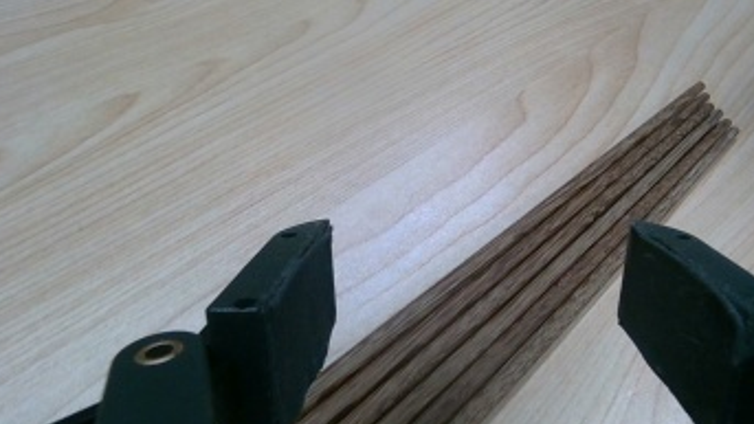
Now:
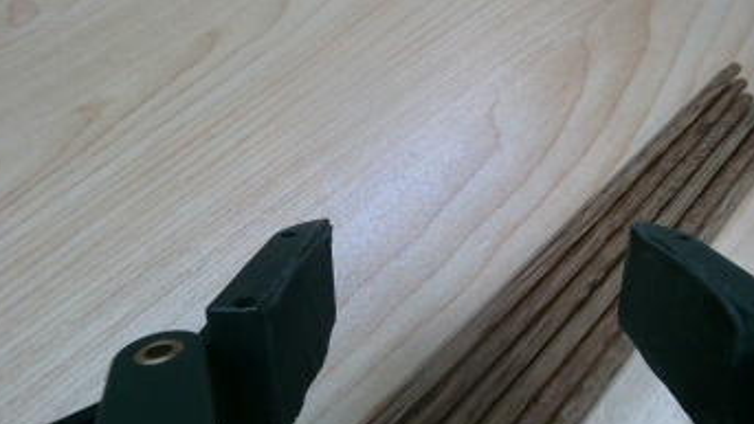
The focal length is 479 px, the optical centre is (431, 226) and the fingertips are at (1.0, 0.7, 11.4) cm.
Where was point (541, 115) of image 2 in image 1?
[557, 103]
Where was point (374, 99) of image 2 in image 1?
[430, 80]
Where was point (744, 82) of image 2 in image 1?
[707, 95]
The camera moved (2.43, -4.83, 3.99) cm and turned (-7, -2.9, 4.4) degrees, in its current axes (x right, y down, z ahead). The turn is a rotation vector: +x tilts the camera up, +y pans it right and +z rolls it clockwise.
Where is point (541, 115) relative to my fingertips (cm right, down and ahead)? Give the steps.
Same point in image 1: (557, 103)
Lens distortion: small
Without the rotation = (557, 103) rotated by (7, 2.9, -4.4) degrees = (576, 25)
Disparity in y = 25 − 115 = -90 px
Pixels from centre = 25 − 226 = -201 px
Depth = (focal length × move down − pixels from centre × move ahead) / disparity = (479 × (-4.83) − (-201) × 3.99) / (-90) = (-2313.57 − (-801.99)) / (-90) = -1511.58 / (-90) = 16.8 cm
Right of the camera = (x − centre x) × depth / focal length = (541 − 431) × 16.8 / 479 = 3.9 cm
Down from the camera = (y − centre y) × depth / focal length = (115 − 226) × 16.8 / 479 = -3.9 cm
From the fingertips = (right, down, depth) − fingertips = (3.9, -3.9, 16.8) − (1.0, 0.7, 11.4) = (2.9, -4.6, 5.4) cm
Would closing now pinch that exact spot? no
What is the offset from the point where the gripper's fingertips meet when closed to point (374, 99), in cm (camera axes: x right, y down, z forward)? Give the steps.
Same point in image 1: (430, 80)
Lens distortion: small
Without the rotation = (430, 80) rotated by (7, 2.9, -4.4) degrees = (441, 13)
Disparity in y = 13 − 99 = -86 px
Pixels from centre = 13 − 226 = -213 px
Depth = (focal length × move down − pixels from centre × move ahead) / disparity = (479 × (-4.83) − (-213) × 3.99) / (-86) = (-2313.57 − (-849.87)) / (-86) = -1463.7 / (-86) = 17.0 cm
Right of the camera = (x − centre x) × depth / focal length = (374 − 431) × 17.0 / 479 = -2.0 cm
Down from the camera = (y − centre y) × depth / focal length = (99 − 226) × 17.0 / 479 = -4.5 cm
From the fingertips = (right, down, depth) − fingertips = (-2.0, -4.5, 17.0) − (1.0, 0.7, 11.4) = (-3.0, -5.2, 5.6) cm
Would closing now pinch that exact spot? no
